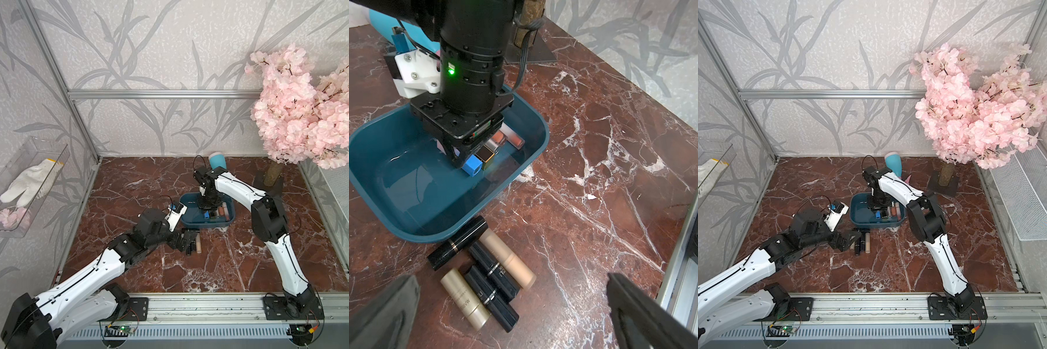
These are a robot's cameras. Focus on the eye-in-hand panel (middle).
Operator: What is the remaining forward travel for the fingers to reach the loose lipsticks at <506, 260> (inches)? Just the number.
Robot: 4.3
Operator: Sideways adjustment for the loose lipsticks at <506, 260> (inches)?
Robot: left: 0.2
